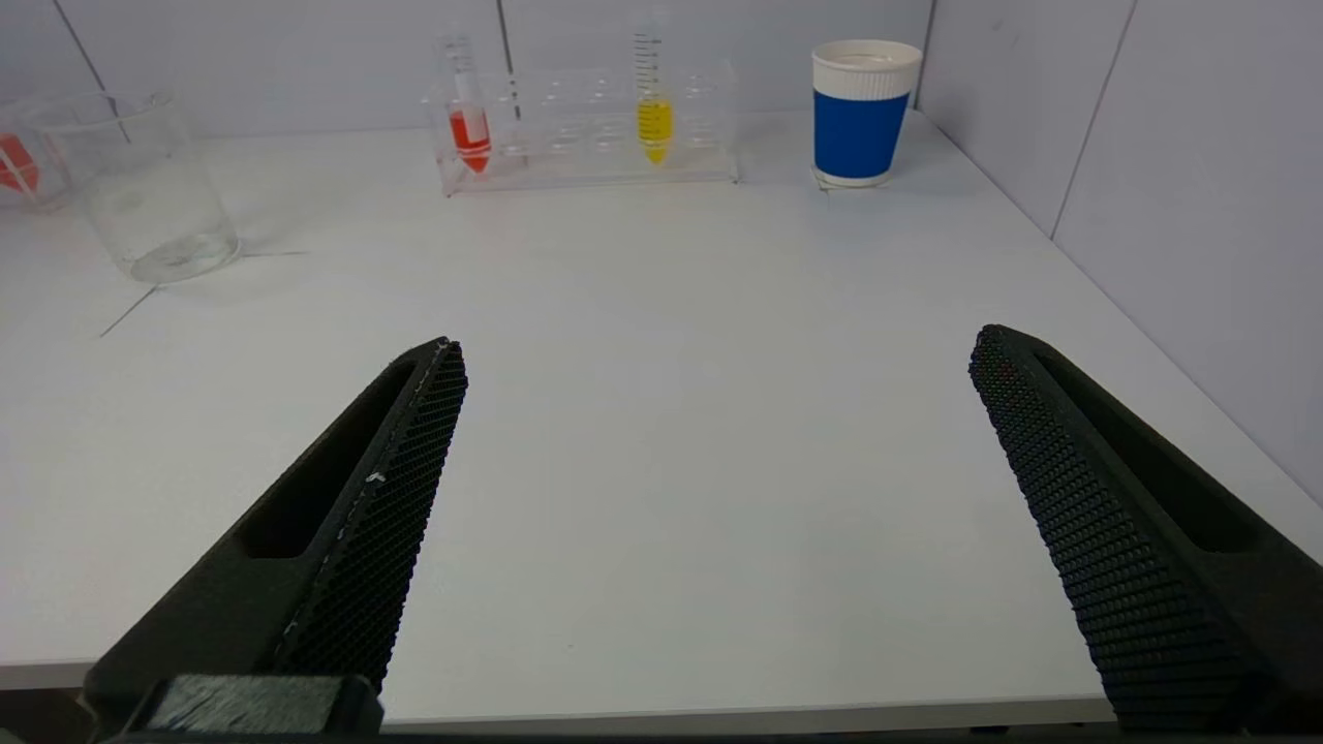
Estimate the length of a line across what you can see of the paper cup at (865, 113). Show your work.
True span ~ 6.3 cm
Edge pixels: (814, 113), (903, 113)
Apparent span = 903 - 814 = 89 px
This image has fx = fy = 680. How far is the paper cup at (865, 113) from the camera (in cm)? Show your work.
Distance = focal length * true span / apparent span = 680 * 6.3 / 89 = 48.1 cm
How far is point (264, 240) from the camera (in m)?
0.489
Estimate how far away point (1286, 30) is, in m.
0.273
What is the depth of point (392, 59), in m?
0.637
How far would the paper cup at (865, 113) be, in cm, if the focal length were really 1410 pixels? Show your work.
Distance = focal length * true span / apparent span = 1410 * 6.3 / 89 = 99.8 cm
